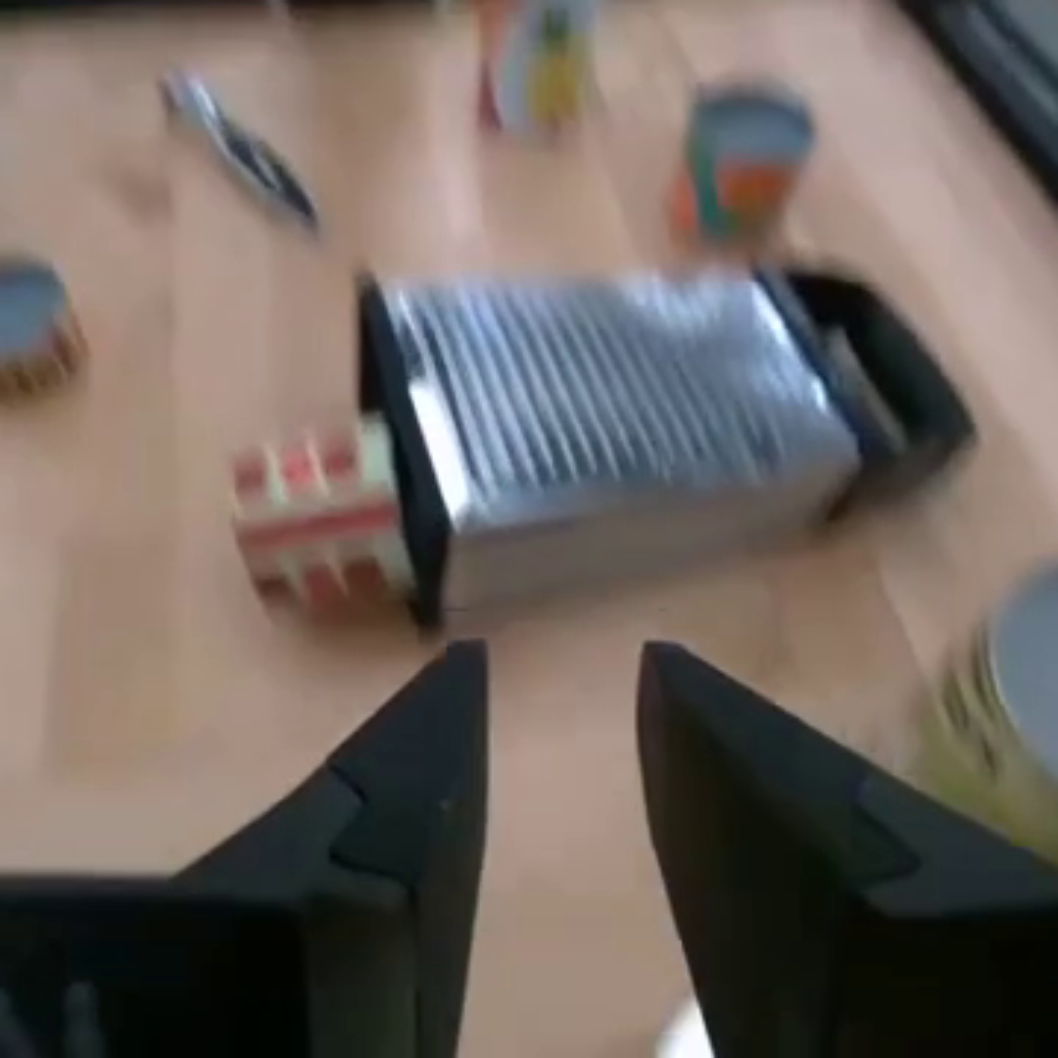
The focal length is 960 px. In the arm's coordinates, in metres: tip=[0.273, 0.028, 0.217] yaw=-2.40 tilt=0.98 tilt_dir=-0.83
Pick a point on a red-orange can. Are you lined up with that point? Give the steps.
Red-orange can: at (747, 130)
Where the gripper would land, going straight down: (501, 990)
Gap right in the picture ≈ 0.126 m
Gap up in the picture ≈ 0.383 m
Picture right, in the arm's axes = (cos(yaw), sin(yaw)) = (cos(-2.40), sin(-2.40)) = (-0.737, -0.675)
Picture up, in the arm's axes = (-sin(yaw), cos(yaw)) = (0.675, -0.737)
Move = gap right × picture right + gap up × picture up = 0.126 × (-0.737, -0.675) + 0.383 × (0.675, -0.737) = (0.166, -0.367) m
Target = tip + move = (0.273, 0.028) + (0.166, -0.367) = (0.439, -0.339) m
Length of the move = √(0.166² + (-0.367)²) = 0.403 m
Lined up (within 0.02 m)? 0.403 ≥ 0.02, so no
